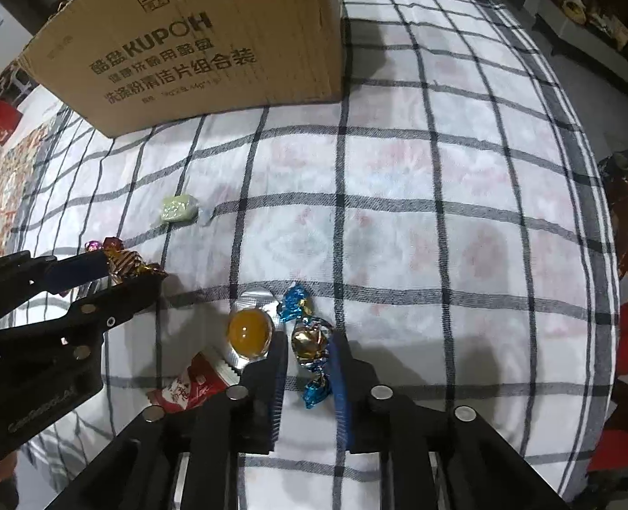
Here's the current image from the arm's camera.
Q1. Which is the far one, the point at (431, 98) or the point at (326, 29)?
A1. point at (431, 98)

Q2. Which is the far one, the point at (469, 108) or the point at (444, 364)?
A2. point at (469, 108)

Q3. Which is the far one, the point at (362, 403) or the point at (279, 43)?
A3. point at (279, 43)

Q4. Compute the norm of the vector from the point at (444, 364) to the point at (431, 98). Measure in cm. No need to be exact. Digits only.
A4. 18

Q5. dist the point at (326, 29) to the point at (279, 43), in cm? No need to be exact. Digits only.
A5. 3

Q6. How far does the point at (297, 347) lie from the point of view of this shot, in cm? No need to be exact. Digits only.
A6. 13

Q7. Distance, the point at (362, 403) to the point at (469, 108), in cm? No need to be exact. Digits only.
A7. 21

